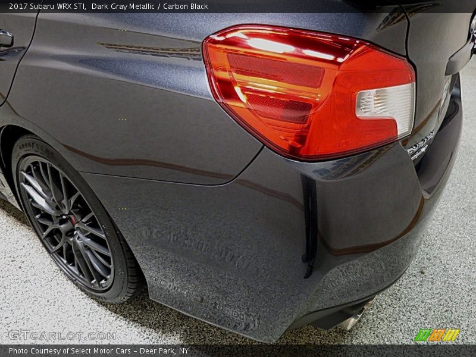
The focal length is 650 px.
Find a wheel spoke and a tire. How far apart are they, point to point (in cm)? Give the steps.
Wheel spoke: pixel (89, 263), depth ≈ 181.2 cm
Tire: pixel (73, 223), depth ≈ 180.0 cm
Gap across the image ≈ 11.9 cm
Depth gap = 181.2 − 180.0 = 1.2 cm
Straight-line distance = √(gap across the image² + depth gap²) = √(11.9² + 1.2²) = 12.0 cm
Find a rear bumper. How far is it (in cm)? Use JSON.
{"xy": [281, 231], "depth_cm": 132.9}
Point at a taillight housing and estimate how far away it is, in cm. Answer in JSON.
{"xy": [310, 89], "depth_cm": 125.4}
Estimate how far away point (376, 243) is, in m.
1.368
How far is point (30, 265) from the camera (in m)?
1.997
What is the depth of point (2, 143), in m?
1.795
